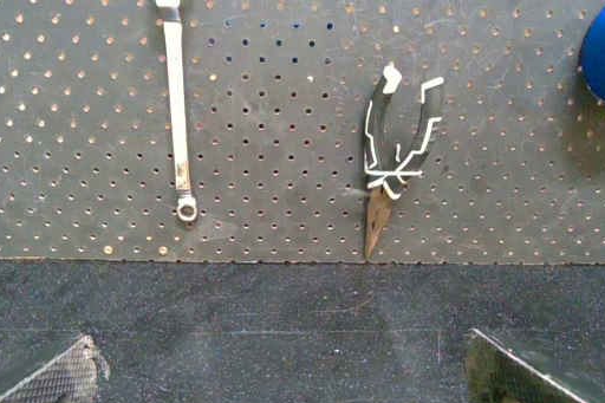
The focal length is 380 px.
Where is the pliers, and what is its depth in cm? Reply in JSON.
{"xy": [390, 166], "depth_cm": 33.7}
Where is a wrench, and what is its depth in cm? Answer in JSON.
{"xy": [182, 193], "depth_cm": 34.2}
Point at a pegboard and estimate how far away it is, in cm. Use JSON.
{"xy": [38, 164], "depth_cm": 33.3}
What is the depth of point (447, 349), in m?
0.290
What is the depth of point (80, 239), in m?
0.364
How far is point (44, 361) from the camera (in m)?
0.081
